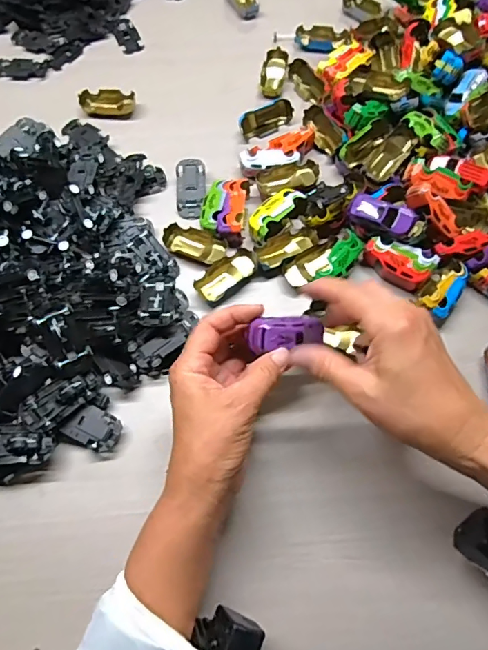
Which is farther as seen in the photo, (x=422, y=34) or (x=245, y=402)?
(x=422, y=34)

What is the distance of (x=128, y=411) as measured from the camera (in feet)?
1.324

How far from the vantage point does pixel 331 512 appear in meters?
0.383

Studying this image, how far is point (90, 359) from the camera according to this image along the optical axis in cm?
38.9

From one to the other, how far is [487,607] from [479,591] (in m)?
0.010

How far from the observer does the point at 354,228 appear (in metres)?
0.457

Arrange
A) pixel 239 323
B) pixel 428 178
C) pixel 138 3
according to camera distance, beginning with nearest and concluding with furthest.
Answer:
pixel 239 323, pixel 428 178, pixel 138 3

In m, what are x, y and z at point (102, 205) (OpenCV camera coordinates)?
(-0.141, -0.119, 0.458)

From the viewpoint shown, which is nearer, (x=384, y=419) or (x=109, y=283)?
(x=384, y=419)

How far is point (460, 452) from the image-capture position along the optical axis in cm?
28.1

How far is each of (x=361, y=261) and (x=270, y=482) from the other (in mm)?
225

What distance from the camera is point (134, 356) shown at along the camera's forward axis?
0.399m

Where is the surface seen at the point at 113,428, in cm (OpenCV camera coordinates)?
(-10.8, 8.5, 38.6)

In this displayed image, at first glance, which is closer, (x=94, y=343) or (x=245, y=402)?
(x=245, y=402)

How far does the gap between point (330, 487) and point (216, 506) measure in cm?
12.5

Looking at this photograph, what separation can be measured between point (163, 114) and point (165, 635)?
497 mm

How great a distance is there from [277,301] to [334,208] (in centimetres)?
10.4

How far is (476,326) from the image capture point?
0.436 m

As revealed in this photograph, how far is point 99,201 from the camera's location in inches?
18.27

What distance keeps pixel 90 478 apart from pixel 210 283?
20.0 cm

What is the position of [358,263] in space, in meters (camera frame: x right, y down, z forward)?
(0.112, -0.061, 0.461)

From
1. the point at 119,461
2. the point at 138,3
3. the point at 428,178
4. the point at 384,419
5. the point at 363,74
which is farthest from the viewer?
the point at 138,3

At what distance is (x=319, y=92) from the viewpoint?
0.552 m
